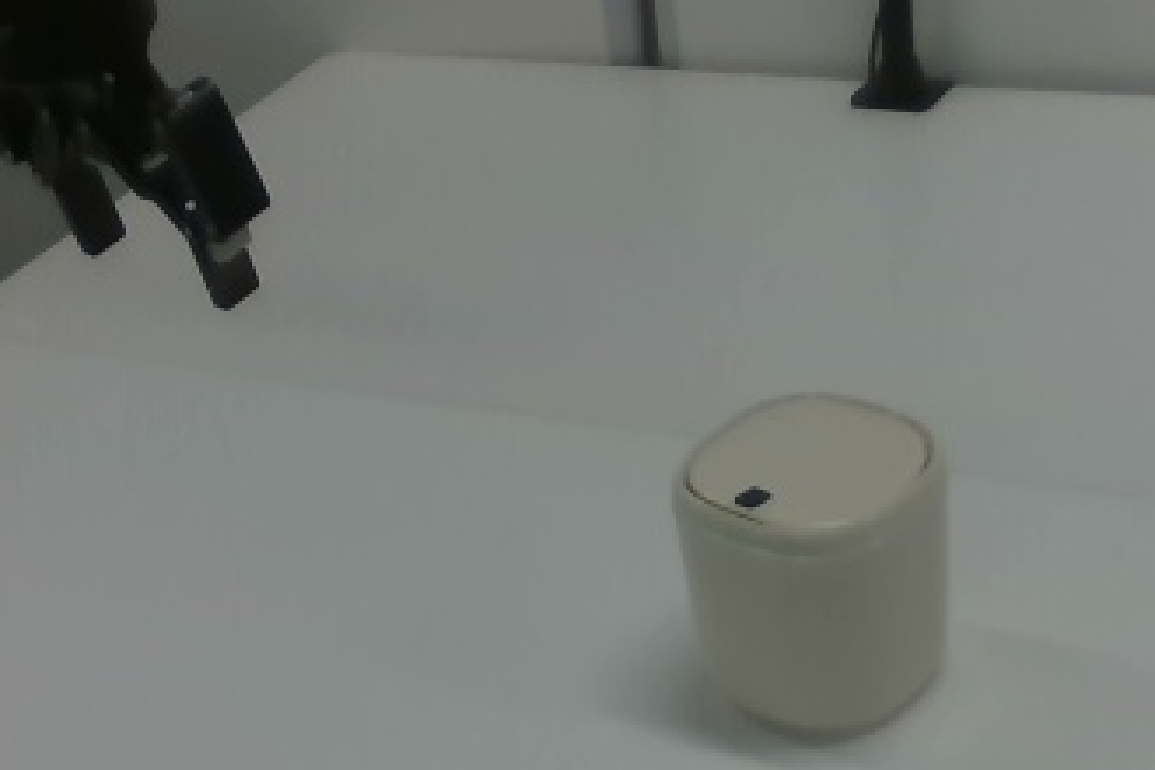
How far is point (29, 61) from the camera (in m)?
0.816
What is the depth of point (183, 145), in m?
0.823
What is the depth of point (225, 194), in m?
0.860
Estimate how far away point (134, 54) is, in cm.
83.1
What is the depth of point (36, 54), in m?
0.814
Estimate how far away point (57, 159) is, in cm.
90.1
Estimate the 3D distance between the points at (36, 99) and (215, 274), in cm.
10.3
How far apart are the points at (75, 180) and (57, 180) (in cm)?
0.9
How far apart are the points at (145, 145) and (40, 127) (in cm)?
5.3
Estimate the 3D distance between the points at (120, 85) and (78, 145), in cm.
5.9
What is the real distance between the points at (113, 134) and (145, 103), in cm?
2.5
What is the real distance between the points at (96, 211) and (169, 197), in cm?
9.8
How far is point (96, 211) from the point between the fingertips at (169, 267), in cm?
4.7
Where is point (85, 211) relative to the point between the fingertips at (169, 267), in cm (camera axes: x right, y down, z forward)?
-3.9, -2.6, 1.0
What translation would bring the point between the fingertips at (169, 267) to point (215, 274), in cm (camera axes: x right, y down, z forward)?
2.8, 0.9, -4.5
